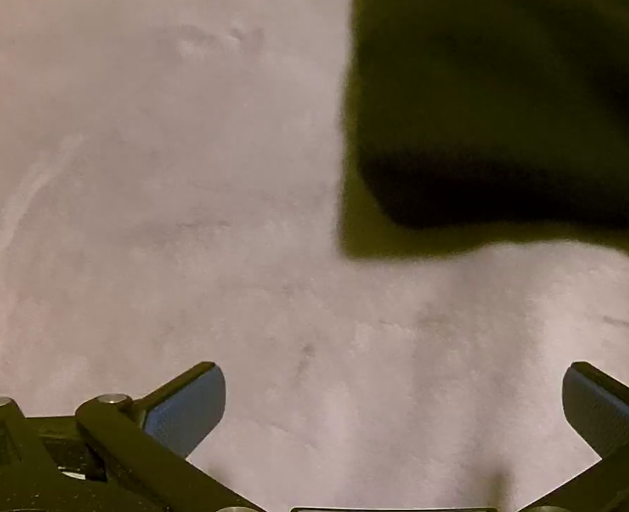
[request] is the spot at (599,420) more distant from the lens than the spot at (622,6)
[reply] No
[request] between the spot at (308,127) and the spot at (371,327) which is further from camera
[reply] spot at (308,127)
[request] What depth does the camera see the spot at (424,256) at? Answer in inches. No need to be exact.
[reply] 10
[request] The spot at (627,204) is less than 20 inches from camera, true?
[reply] Yes
[request] Please tell me the depth of the spot at (286,125) as seen from the camera. Answer in inches. No need to be exact.
[reply] 12
[request] I need the actual distance from the spot at (599,420) to the spot at (622,6), not the on-screen one. Answer in inches. No need to be exact.
[reply] 10
